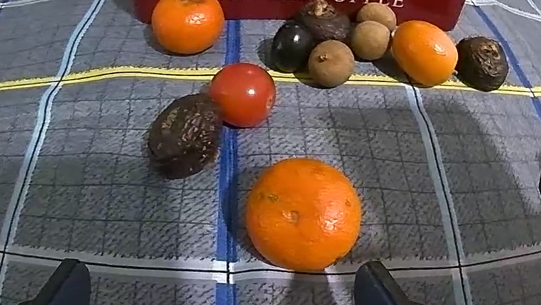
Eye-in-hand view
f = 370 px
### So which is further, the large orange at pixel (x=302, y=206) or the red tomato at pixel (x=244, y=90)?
I think the red tomato.

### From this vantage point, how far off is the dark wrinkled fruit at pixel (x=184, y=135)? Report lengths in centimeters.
Approximately 15.2 cm.

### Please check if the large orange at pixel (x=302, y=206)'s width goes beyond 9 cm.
no

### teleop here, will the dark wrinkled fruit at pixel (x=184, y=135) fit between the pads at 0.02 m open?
no

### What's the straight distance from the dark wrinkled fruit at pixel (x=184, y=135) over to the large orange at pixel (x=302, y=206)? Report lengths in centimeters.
I get 5.8 cm.

